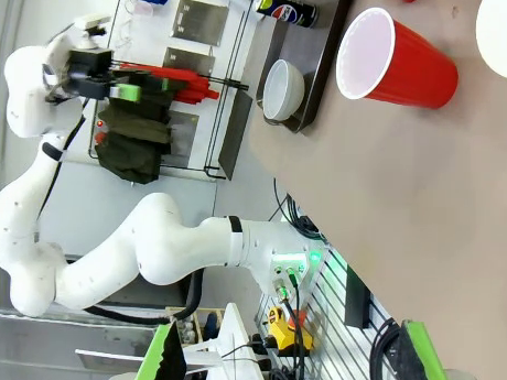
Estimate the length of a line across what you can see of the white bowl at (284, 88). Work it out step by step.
Physical span ~ 10.4 cm
Opposite edges: (278, 121), (289, 64)
Apparent span = sqrt((289 - 278)**2 + (121 - 64)**2) = 58 px
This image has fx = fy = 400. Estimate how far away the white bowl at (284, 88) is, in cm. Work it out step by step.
Depth = focal length * physical span / apparent span = 400 * 10.4 / 58 = 71.7 cm
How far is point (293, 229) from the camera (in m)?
0.93
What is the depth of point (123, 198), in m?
3.90
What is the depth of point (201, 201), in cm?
414.8
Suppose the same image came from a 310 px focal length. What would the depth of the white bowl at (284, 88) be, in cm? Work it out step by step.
Depth = focal length * physical span / apparent span = 310 * 10.4 / 58 = 55.6 cm
